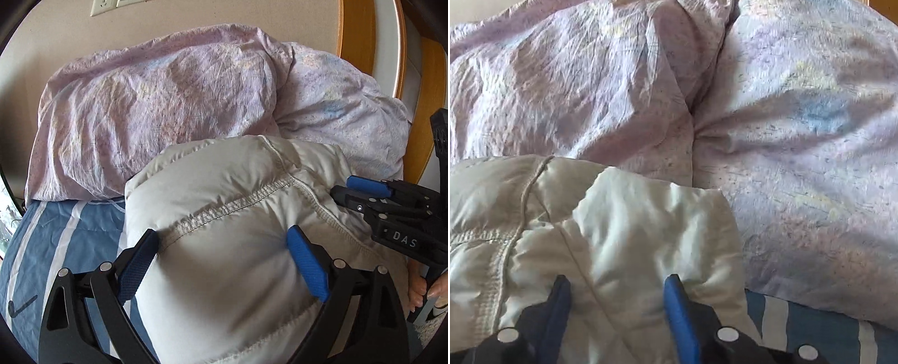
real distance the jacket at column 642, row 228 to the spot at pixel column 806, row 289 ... 211 mm.
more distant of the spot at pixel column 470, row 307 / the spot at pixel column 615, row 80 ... The spot at pixel column 615, row 80.
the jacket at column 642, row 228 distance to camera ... 135 mm.
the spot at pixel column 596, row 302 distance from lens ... 110 mm.
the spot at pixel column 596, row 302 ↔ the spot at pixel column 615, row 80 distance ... 206 mm.
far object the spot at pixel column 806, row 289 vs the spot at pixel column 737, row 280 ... The spot at pixel column 806, row 289.
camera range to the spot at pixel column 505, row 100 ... 256 mm.
